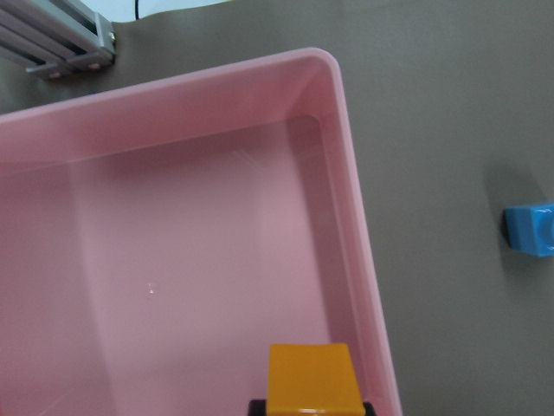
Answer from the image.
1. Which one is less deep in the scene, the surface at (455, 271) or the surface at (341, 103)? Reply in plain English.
That would be the surface at (341, 103).
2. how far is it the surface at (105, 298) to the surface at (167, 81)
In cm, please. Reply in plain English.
Somewhere around 19.4 centimeters.
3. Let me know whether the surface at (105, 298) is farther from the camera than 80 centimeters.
no
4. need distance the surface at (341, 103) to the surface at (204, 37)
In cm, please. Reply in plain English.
Straight line: 16.3 centimeters.
